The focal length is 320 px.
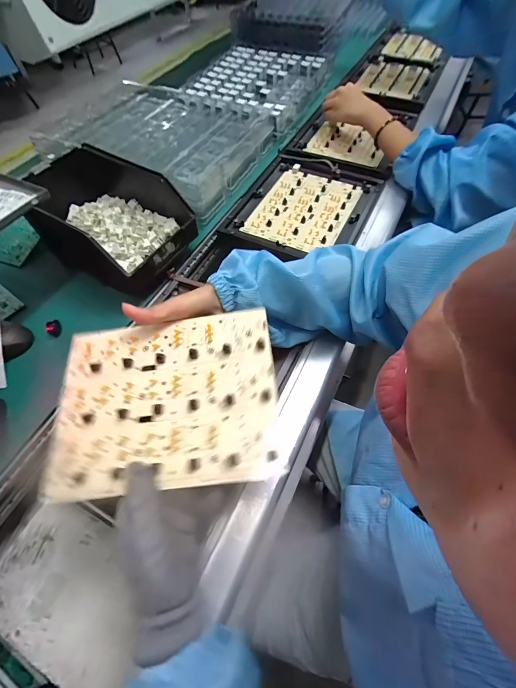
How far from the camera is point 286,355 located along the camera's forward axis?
43.1 centimetres

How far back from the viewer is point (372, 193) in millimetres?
618

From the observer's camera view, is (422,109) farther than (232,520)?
Yes

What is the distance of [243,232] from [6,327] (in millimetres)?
391

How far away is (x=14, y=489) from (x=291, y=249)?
1.701 feet

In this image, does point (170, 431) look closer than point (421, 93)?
Yes

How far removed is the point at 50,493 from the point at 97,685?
255 mm

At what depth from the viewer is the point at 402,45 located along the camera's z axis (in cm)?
93.4

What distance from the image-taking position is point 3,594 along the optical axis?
39.7 cm

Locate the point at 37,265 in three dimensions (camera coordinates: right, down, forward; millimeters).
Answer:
(-369, -131, 531)

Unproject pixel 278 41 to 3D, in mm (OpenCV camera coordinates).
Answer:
(62, -912, 956)

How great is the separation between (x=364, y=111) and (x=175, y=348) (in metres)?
0.660

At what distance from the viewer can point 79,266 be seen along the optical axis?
49.2 cm

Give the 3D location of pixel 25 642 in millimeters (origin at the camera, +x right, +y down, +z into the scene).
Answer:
(-271, 348, 369)

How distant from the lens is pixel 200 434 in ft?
0.939

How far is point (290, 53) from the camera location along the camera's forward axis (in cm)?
91.8

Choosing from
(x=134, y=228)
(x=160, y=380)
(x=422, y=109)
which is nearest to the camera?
(x=160, y=380)

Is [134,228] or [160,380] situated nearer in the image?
[160,380]

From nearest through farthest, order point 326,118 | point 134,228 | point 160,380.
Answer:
point 160,380
point 134,228
point 326,118

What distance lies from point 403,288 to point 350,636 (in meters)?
0.315

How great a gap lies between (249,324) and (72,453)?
0.207 m

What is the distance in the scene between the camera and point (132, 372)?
32.5 centimetres

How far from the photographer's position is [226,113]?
0.698m
